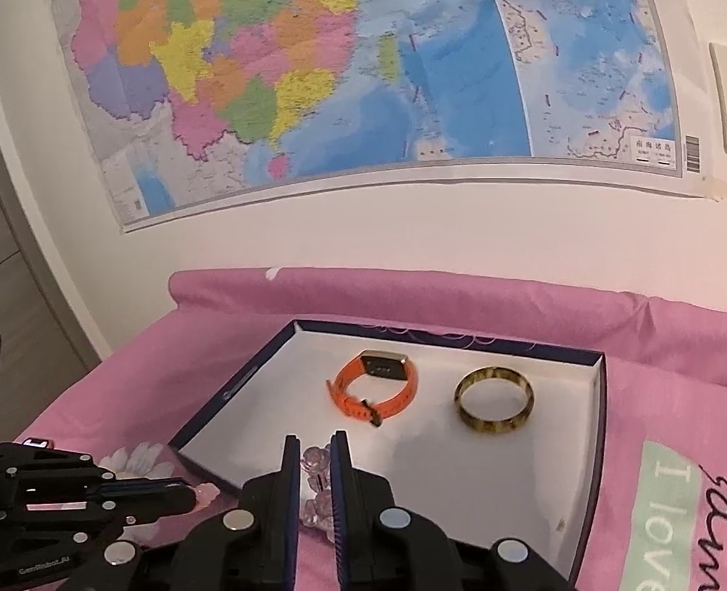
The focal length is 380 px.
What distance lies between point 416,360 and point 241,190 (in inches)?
12.70

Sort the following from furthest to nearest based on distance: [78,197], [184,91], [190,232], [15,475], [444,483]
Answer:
[78,197]
[190,232]
[184,91]
[444,483]
[15,475]

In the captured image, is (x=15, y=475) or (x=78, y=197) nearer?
(x=15, y=475)

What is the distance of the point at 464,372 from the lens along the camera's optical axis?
0.990 feet

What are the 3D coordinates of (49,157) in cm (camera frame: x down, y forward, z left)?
(-44.5, 76.6, 86.2)

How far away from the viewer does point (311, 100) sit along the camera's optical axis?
35.8 cm

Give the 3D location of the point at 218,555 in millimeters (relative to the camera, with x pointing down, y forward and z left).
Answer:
(50, 57, 27)

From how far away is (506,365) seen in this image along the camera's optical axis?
28.7 cm

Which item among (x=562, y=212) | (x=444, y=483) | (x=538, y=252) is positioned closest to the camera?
(x=444, y=483)

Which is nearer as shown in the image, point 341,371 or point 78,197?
point 341,371

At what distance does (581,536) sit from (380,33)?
1.291 feet

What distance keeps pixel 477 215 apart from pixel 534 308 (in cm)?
9.9

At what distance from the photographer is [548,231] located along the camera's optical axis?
31.0 centimetres

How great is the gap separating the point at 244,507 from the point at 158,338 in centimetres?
51.4

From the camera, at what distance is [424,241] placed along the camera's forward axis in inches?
15.10

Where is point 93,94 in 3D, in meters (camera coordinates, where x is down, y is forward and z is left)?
(-0.418, 0.527, 0.493)

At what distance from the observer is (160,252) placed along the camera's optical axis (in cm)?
67.3

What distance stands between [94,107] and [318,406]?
0.71 meters

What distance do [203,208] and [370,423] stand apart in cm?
42.5

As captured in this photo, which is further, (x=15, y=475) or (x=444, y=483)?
(x=444, y=483)

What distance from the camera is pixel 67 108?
0.60 meters

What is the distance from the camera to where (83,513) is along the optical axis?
122 mm

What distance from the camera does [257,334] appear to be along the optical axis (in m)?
0.43
